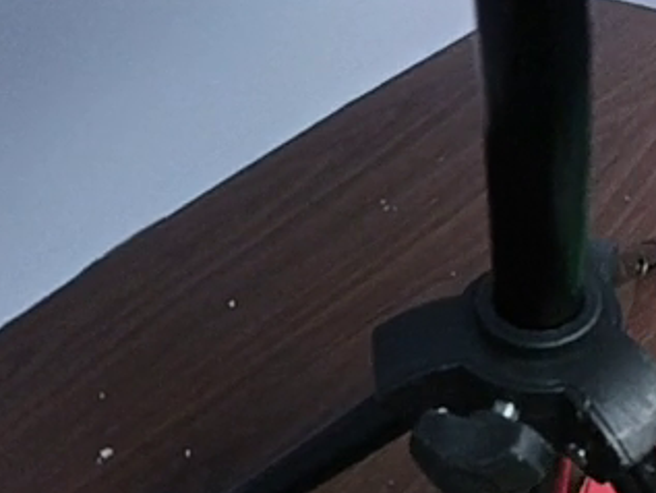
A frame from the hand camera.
Which is farther from the spot the photo was taken from, pixel [334, 373] or pixel [210, 102]?
Pixel [210, 102].
Could you figure out which of pixel [160, 237] and pixel [638, 15] is farther away?
Pixel [638, 15].
How far does the camera sit from pixel [170, 278]? Roughly is fine. Write numbers in words.
Fifty-two centimetres.
What is the depth value of pixel [466, 67]? Roughly is fine. Write numbers in words.
Sixty-nine centimetres.
Taking depth into account, what's the distance between pixel [222, 462] and pixel [638, 15]? Roughly is fine. Write numbers in words.
Sixty-six centimetres.
Is pixel [222, 462] nearer than 20 centimetres to the camera or not? Yes or no?
No.
